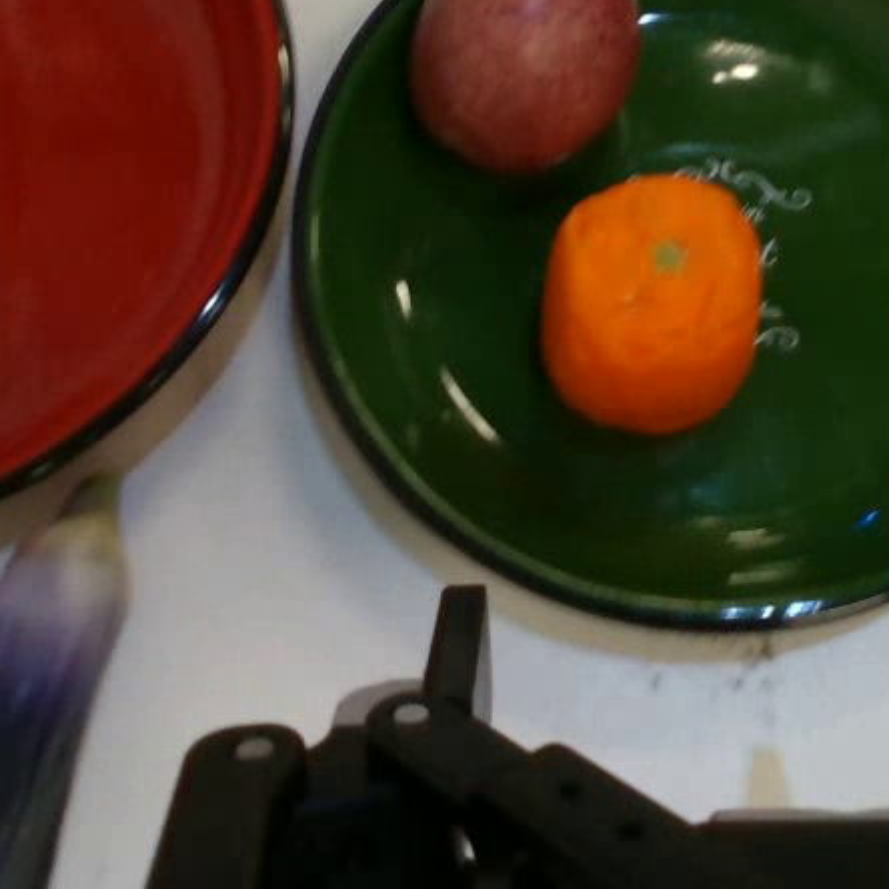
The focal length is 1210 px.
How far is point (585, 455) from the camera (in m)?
0.339
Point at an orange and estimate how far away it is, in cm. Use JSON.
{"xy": [651, 307], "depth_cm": 30.1}
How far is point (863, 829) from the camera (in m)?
0.108
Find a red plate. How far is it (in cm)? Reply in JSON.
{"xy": [91, 89], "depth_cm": 37.9}
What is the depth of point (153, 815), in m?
0.315
